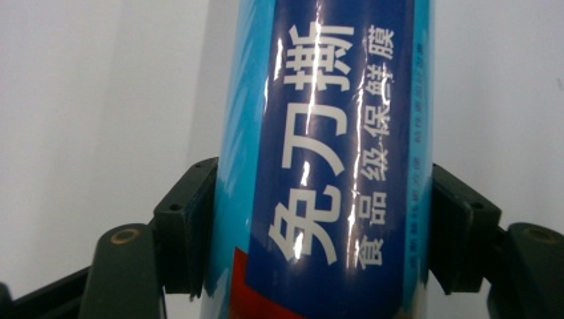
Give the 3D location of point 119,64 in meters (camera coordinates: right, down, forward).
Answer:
(-0.078, -0.045, 0.136)

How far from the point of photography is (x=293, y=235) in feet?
0.20

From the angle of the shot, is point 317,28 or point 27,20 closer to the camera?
point 317,28

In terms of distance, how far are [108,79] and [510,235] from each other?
16.2 cm

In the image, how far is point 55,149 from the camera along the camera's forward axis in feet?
0.44

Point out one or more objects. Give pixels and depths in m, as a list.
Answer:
- roll (326, 165): 0.061 m

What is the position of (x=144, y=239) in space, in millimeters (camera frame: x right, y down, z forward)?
(-30, 18, 63)

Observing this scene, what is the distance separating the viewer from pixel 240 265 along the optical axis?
0.07m

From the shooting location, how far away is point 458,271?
0.07m

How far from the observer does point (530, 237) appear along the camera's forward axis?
0.06m

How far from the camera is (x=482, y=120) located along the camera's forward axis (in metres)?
0.13

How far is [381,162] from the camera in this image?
62 mm

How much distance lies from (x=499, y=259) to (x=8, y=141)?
19.5cm

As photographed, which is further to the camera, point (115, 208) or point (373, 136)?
point (115, 208)

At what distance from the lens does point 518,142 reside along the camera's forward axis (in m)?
0.13

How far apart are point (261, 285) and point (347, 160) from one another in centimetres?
3.3
